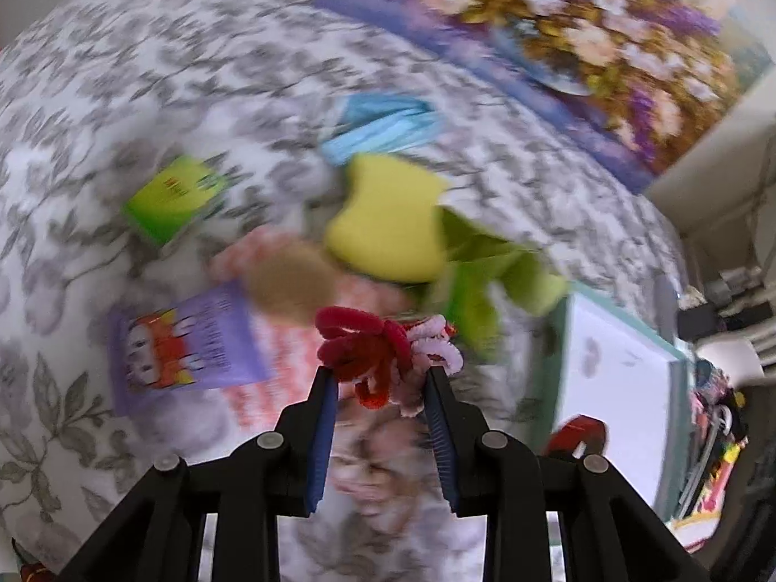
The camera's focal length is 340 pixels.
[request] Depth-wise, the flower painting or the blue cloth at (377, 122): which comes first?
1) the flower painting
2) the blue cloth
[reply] 2
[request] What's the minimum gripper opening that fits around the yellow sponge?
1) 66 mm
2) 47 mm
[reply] 1
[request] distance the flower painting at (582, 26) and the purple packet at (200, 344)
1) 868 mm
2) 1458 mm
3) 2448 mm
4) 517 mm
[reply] 4
